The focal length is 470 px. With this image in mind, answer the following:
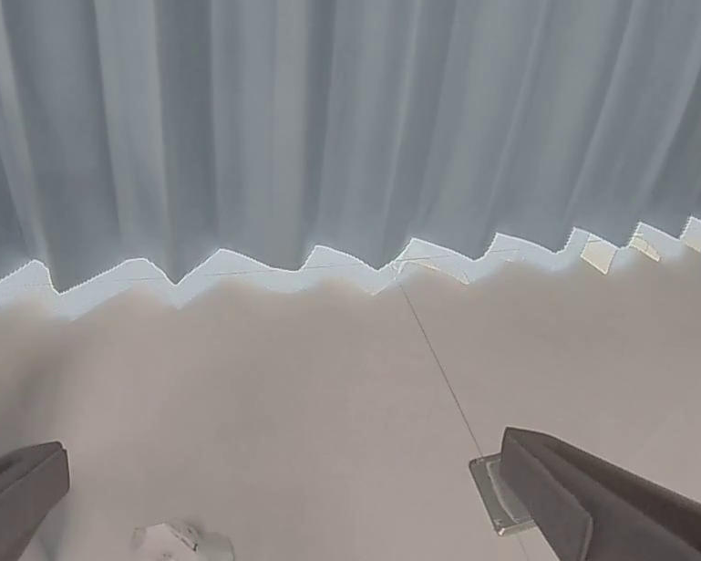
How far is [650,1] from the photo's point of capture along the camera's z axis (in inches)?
26.82

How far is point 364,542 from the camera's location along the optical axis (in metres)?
0.562

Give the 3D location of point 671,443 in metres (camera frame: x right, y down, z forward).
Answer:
(0.520, 0.271, 0.685)

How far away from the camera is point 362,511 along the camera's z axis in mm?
594

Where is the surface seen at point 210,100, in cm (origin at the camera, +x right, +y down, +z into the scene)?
(-22.8, -29.3, 71.7)

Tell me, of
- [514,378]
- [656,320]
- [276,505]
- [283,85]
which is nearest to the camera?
[276,505]

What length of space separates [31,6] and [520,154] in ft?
2.828

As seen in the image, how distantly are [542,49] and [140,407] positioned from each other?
875 millimetres

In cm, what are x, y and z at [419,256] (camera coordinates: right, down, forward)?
(14.9, -4.9, 101.4)

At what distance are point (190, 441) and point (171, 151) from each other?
43.8 cm

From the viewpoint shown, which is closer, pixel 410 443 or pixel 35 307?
pixel 410 443

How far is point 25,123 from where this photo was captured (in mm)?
577

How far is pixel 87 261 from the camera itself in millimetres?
800

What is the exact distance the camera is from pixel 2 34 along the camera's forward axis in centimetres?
48.3

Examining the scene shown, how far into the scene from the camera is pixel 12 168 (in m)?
0.692

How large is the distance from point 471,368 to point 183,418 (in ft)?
1.534

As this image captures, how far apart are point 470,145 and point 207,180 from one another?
483 mm

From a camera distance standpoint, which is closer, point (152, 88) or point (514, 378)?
point (152, 88)

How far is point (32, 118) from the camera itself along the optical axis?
58.5 cm

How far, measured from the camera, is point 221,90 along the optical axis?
70.9 centimetres

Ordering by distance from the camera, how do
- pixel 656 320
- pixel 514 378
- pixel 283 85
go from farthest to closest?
pixel 656 320, pixel 514 378, pixel 283 85

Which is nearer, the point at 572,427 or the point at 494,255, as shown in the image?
the point at 572,427

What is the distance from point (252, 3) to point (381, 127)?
0.290 m
